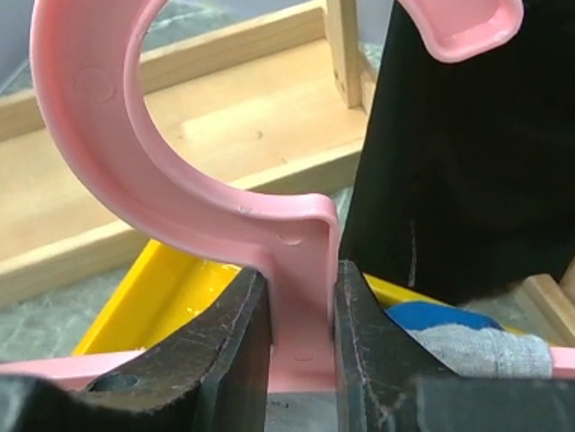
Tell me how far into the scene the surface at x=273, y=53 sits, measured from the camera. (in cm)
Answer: ~72.5 cm
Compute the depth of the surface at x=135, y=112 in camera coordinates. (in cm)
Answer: ~10.0 cm
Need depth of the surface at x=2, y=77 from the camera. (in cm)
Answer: ~81.9 cm
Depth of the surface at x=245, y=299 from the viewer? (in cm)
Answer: ~11.3 cm
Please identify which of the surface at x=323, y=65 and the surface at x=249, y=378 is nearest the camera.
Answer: the surface at x=249, y=378
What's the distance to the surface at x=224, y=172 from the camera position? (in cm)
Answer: ~63.7 cm
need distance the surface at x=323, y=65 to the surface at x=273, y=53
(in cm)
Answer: ~6.7 cm
